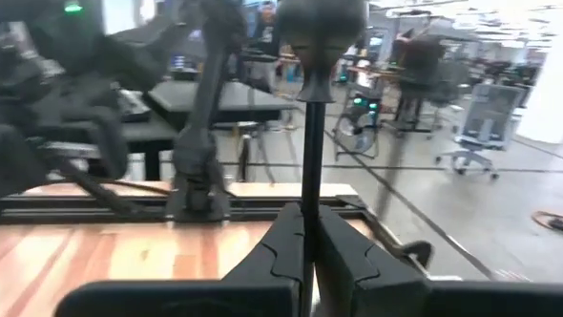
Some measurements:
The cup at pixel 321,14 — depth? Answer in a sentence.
The distance between the camera and the cup at pixel 321,14 comes out to 0.08 metres.
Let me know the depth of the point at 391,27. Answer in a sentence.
The depth of the point at 391,27 is 4.49 metres.
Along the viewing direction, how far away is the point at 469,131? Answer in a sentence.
The point at 469,131 is at a depth of 3.21 metres.
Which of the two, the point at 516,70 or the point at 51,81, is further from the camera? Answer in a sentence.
For the point at 516,70 versus the point at 51,81, the deeper object is the point at 516,70.
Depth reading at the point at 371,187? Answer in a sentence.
From where the picture was taken, the point at 371,187 is about 2.85 metres away.
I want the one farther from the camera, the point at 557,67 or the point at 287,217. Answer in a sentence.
In this photo, of the point at 557,67 and the point at 287,217, the more distant one is the point at 557,67.
